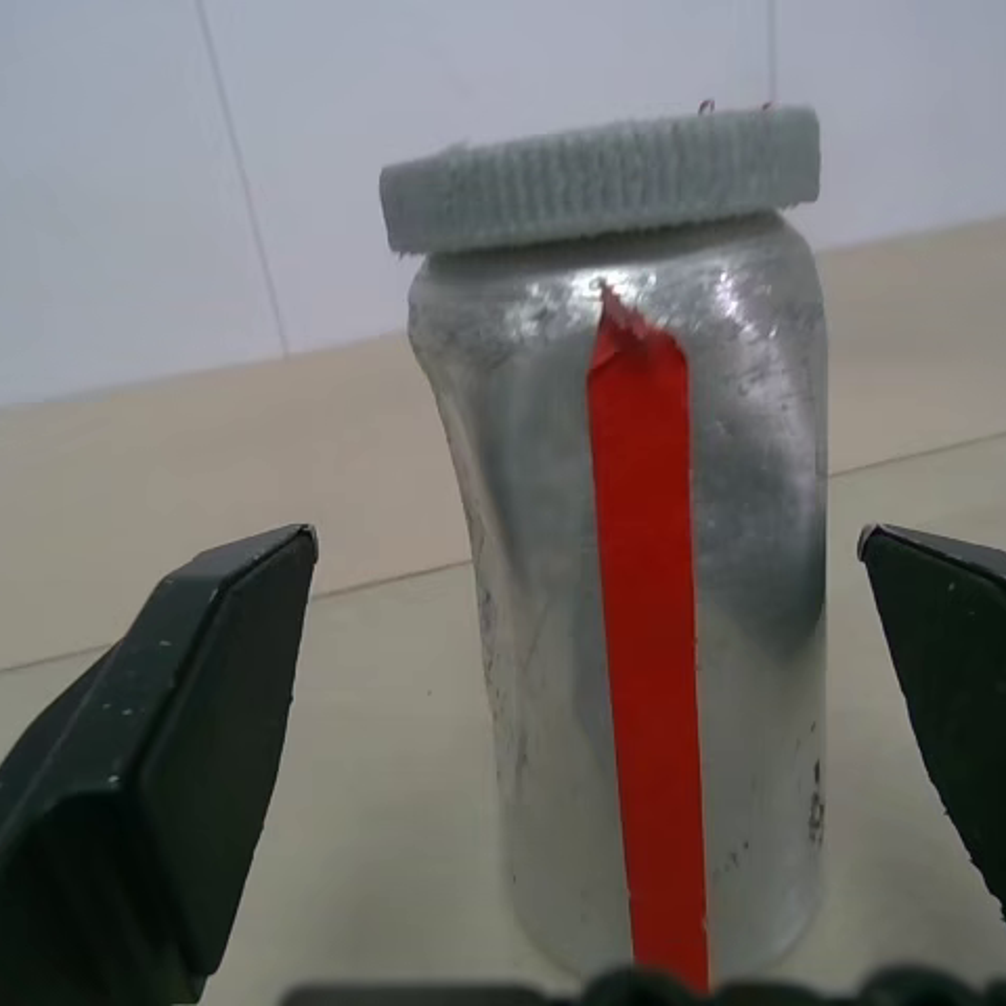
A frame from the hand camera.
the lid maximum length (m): 0.046
